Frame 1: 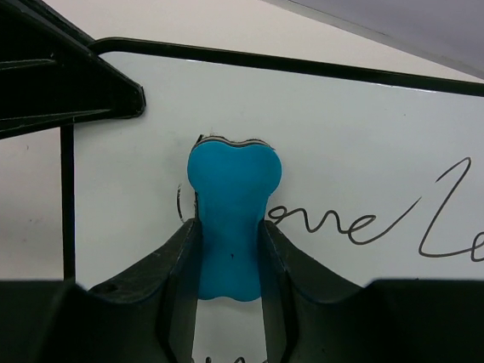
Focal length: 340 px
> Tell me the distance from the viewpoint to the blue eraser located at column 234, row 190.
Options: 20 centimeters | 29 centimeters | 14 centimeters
14 centimeters
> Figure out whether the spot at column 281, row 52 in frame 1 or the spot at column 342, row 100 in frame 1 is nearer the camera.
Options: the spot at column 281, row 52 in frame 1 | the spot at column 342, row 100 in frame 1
the spot at column 342, row 100 in frame 1
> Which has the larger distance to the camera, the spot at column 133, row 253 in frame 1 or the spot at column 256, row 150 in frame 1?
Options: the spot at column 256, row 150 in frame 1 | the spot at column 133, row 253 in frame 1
the spot at column 133, row 253 in frame 1
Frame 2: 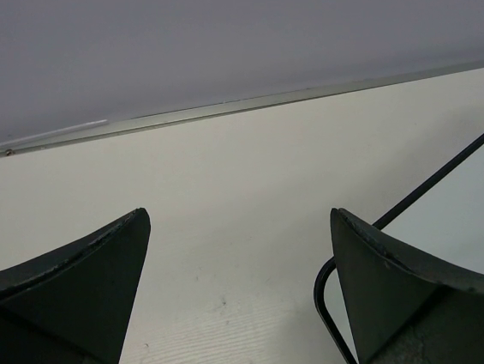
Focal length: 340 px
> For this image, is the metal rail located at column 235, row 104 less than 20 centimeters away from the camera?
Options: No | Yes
No
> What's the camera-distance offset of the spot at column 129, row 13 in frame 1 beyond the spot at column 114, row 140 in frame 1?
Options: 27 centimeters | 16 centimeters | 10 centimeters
27 centimeters
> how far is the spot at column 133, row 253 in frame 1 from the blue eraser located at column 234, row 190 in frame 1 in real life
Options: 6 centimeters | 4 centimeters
6 centimeters
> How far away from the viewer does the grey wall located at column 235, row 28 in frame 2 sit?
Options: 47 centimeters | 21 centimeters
47 centimeters
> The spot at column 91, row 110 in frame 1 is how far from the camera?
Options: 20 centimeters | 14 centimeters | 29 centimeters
14 centimeters
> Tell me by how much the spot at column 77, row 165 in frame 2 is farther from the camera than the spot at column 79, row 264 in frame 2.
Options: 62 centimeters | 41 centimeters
41 centimeters
